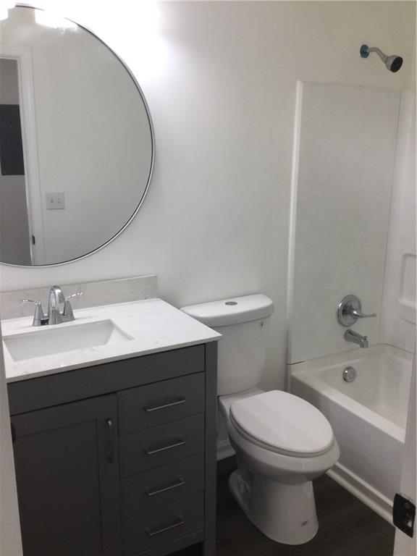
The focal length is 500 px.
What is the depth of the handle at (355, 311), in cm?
263.0
